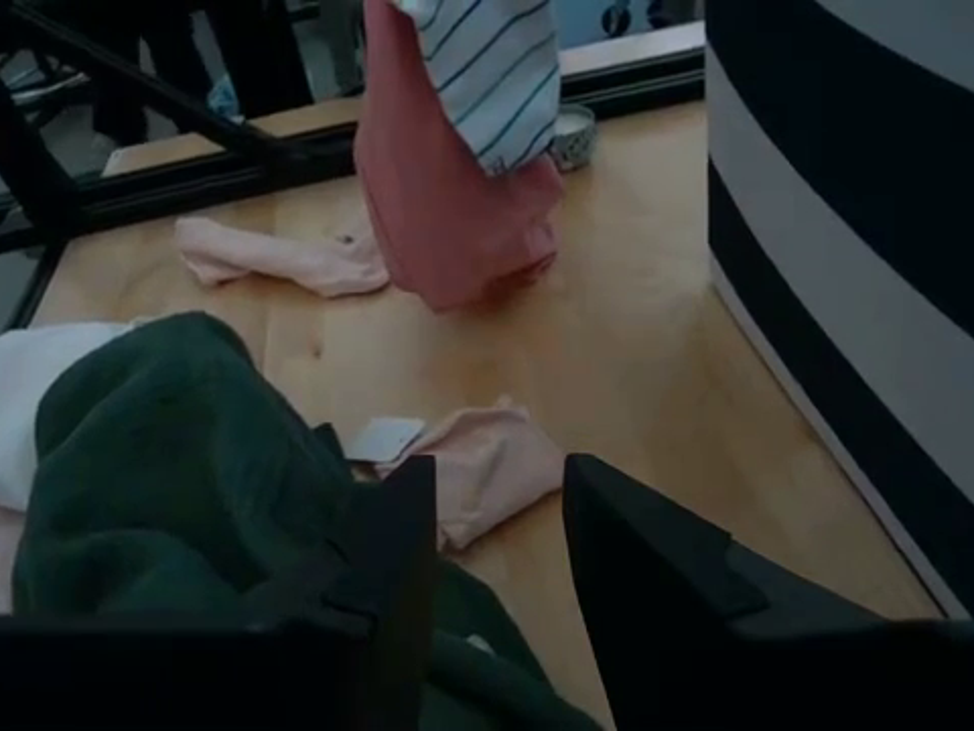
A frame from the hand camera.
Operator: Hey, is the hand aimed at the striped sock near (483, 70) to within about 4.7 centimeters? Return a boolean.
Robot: false
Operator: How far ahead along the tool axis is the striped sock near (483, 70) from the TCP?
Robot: Close to 26.2 centimeters.
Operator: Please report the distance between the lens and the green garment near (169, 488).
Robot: Maybe 25.2 centimeters.
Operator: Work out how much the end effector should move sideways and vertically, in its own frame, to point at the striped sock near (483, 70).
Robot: You'd move 1.3 centimeters right and 7.9 centimeters up.
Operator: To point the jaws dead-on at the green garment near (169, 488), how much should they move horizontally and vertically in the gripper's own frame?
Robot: Go 11.3 centimeters left and 7.7 centimeters down.
